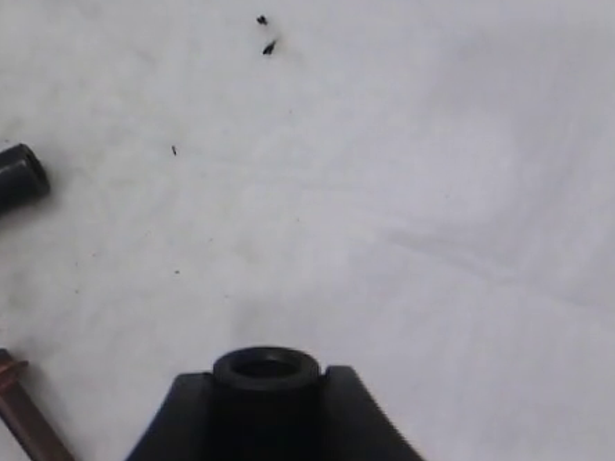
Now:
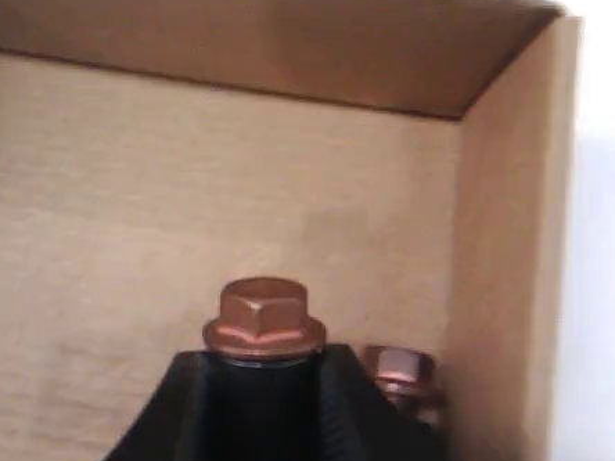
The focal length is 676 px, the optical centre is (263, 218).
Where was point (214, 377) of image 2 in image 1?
on the gripper
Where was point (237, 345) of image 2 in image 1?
moved
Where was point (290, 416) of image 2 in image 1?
moved
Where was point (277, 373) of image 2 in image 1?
moved
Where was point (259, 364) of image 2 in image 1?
moved
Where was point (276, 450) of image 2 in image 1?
moved
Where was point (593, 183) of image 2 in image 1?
out of view
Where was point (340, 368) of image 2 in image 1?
on the gripper
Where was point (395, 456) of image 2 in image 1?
on the gripper
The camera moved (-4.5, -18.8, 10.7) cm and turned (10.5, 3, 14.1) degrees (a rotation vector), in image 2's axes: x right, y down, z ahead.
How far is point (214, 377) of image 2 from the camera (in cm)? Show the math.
In image 1: it moves with the camera, so can't triangulate
Depth ≈ 10.5 cm
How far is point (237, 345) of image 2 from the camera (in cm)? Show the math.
In image 1: it moved, so can't triangulate
Depth ≈ 10.1 cm
